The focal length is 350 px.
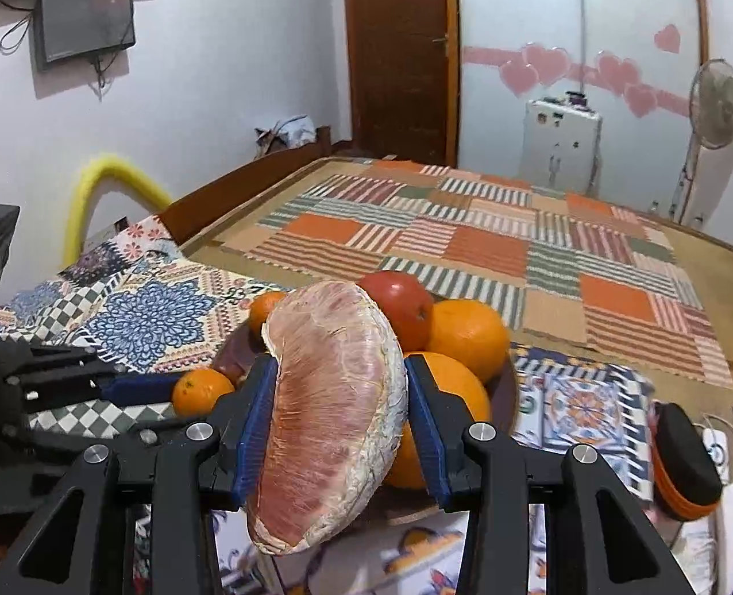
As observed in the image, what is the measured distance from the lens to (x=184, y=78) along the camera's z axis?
3.980 feet

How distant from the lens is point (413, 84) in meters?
2.29

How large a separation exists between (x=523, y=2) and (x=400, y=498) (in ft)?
7.06

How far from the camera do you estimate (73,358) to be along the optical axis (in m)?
0.14

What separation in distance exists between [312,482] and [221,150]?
72.64 inches

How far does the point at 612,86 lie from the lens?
130.6 centimetres

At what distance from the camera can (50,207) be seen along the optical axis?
2.722ft

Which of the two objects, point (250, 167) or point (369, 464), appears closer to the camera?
point (369, 464)

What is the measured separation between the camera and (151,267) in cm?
36.5

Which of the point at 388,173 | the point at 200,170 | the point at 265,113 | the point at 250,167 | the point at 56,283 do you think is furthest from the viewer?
the point at 265,113

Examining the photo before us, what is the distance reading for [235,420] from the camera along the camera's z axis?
0.265 ft

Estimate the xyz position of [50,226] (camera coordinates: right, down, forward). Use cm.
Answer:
(-108.7, -23.2, 84.7)

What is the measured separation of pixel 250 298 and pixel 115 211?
1.22 metres

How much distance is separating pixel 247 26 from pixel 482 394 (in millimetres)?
2103

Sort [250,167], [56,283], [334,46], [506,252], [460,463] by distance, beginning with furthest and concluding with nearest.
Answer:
[334,46] > [250,167] > [506,252] > [56,283] > [460,463]

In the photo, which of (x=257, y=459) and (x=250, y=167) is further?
(x=250, y=167)

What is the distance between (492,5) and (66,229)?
226.1 cm

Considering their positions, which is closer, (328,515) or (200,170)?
(328,515)

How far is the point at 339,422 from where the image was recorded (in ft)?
0.32

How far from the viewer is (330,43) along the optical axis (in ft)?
7.25

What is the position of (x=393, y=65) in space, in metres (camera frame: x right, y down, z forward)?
(0.239, -1.723, 2.251)

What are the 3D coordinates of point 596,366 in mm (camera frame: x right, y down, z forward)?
(185, 57, 238)

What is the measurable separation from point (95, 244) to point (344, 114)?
7.332 feet
